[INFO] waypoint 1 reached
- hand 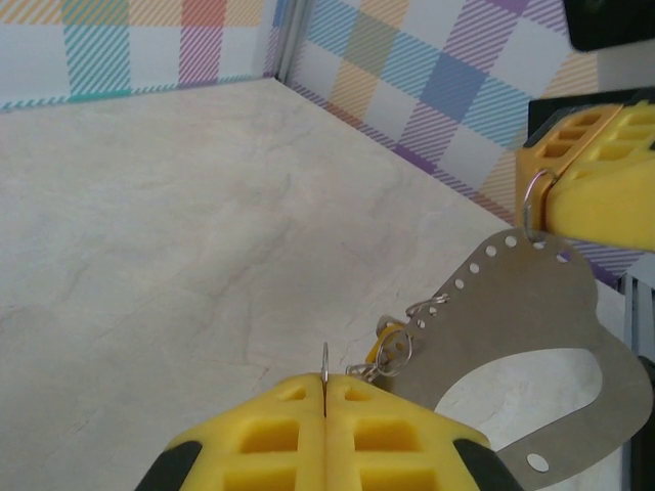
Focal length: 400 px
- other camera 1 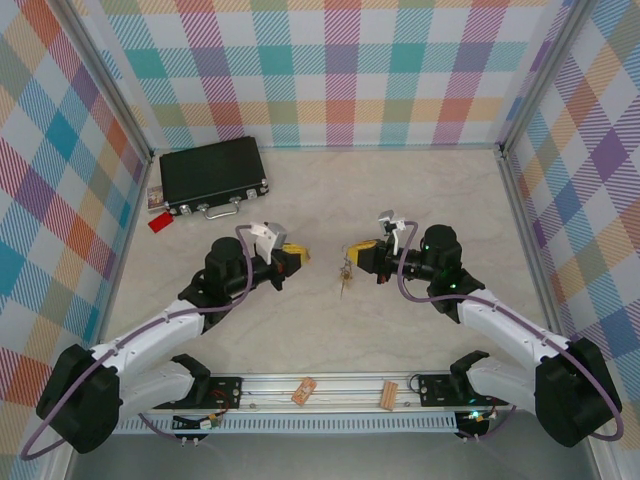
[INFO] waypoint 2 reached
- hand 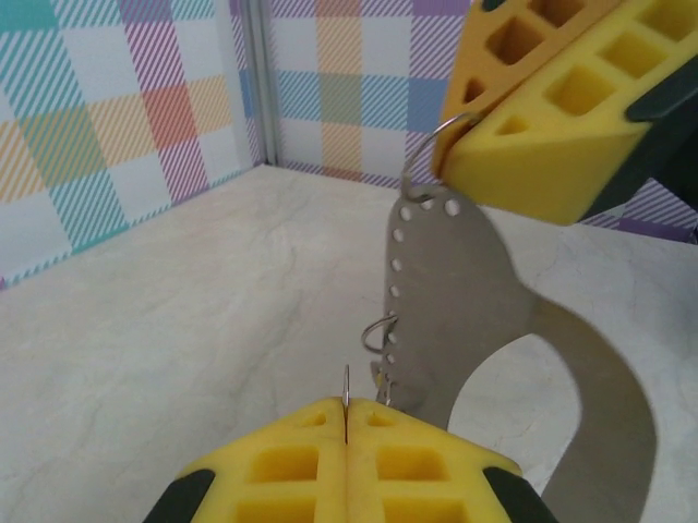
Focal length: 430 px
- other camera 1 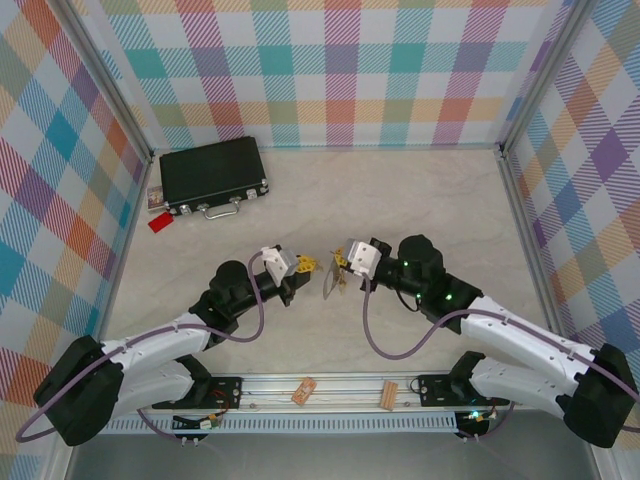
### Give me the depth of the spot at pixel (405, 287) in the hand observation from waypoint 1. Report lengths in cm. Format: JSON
{"estimate_cm": 44.1}

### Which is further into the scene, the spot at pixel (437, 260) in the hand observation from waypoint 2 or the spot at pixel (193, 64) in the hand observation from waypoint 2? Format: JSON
{"estimate": "spot at pixel (193, 64) in the hand observation from waypoint 2"}

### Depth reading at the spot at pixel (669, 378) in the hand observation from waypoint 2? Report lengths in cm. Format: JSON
{"estimate_cm": 35.0}

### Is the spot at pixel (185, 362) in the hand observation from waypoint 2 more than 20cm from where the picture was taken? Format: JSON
{"estimate": true}

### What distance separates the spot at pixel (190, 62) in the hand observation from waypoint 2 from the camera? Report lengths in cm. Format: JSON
{"estimate_cm": 69.3}

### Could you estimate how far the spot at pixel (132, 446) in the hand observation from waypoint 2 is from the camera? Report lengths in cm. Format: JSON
{"estimate_cm": 31.1}

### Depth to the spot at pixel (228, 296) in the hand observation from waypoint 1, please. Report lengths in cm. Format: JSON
{"estimate_cm": 35.6}

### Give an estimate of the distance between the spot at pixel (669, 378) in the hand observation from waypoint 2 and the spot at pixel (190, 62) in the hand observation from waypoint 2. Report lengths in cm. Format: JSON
{"estimate_cm": 75.2}

